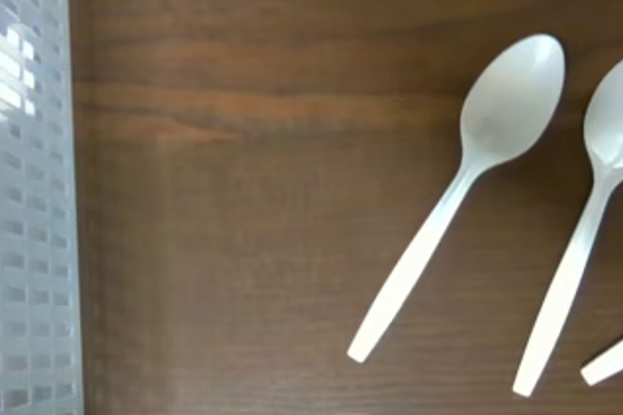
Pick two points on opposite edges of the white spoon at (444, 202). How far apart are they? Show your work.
Physical size ≈ 16.5 cm
Edge pixels: (349, 346), (553, 40)
Size in the image = √((553 − 349)² + (346 − 40)²) = 368 px
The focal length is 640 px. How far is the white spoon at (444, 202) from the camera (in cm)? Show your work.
Depth = focal length × physical size / size in the image = 640 × 16.5 / 368 = 28.7 cm
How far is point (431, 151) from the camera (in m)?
0.298
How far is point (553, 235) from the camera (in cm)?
28.9
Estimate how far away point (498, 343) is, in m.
0.287
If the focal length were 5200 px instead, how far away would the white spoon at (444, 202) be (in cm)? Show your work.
Depth = focal length × physical size / size in the image = 5200 × 16.5 / 368 = 233.2 cm
